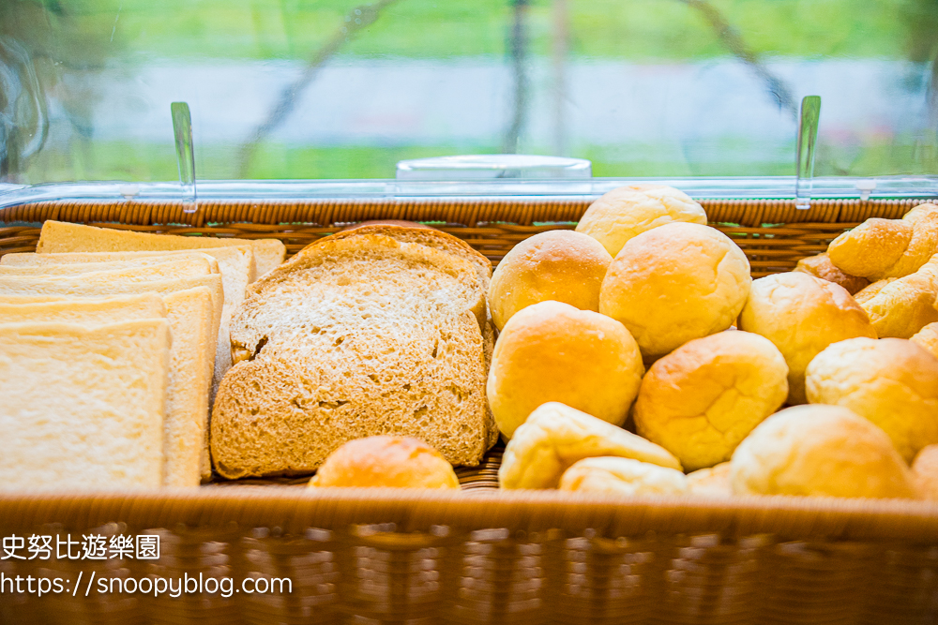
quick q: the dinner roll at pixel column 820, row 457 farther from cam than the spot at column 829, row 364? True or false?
false
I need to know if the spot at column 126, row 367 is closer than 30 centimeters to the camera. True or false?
false
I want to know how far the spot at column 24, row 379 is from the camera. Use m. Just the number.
0.390
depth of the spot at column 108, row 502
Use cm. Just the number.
27.8
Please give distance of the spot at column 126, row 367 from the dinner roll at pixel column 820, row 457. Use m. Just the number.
0.341
